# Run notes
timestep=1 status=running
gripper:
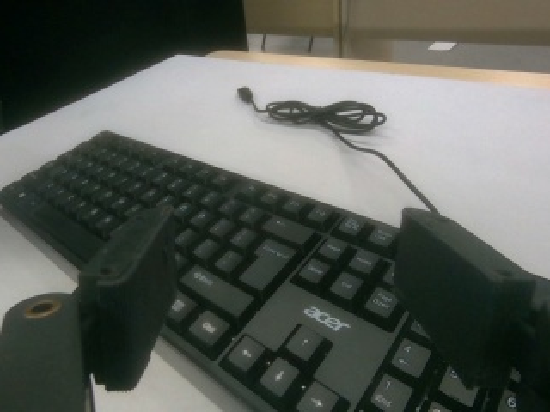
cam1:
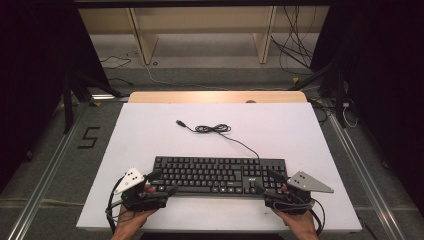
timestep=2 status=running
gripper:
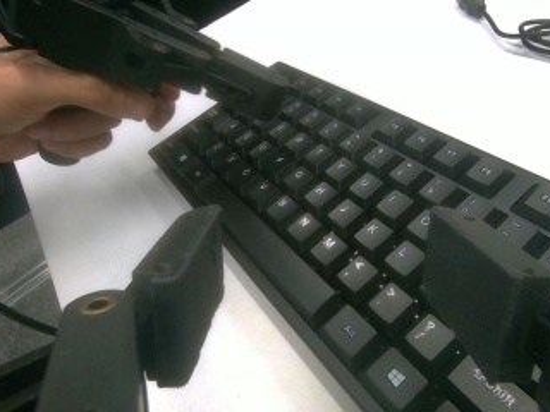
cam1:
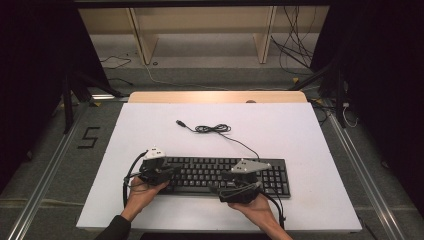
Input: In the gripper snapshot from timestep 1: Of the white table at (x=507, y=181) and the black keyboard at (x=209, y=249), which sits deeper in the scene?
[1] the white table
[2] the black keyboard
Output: [1]
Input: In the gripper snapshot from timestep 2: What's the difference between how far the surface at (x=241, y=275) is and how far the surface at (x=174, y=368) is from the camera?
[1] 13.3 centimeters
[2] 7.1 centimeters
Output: [1]
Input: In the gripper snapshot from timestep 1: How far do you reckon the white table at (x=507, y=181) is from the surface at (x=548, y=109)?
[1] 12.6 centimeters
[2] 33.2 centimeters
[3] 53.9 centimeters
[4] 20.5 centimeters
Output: [1]
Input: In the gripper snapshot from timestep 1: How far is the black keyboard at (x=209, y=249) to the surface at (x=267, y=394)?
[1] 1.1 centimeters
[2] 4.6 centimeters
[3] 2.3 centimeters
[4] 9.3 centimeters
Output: [4]
